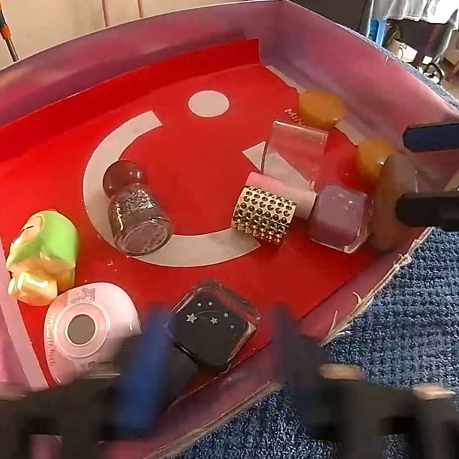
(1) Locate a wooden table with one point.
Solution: I can't see the wooden table here.
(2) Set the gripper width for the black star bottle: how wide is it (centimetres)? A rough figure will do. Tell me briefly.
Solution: About 3 cm across.
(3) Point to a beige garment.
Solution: I don't see the beige garment anywhere in the frame.
